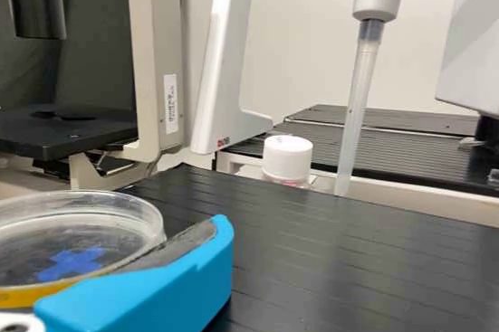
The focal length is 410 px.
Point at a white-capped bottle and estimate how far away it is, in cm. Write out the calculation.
Position in the image: (288, 159)
Edges: (262, 157), (311, 162)
Apparent size = √((311 - 262)² + (162 - 157)²) = 49 px
Real size ≈ 3.6 cm
Depth = focal length × real size / apparent size = 410 × 3.6 / 49 = 30.1 cm
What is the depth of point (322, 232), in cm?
22.4
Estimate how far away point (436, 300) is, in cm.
17.0
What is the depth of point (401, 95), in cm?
92.6
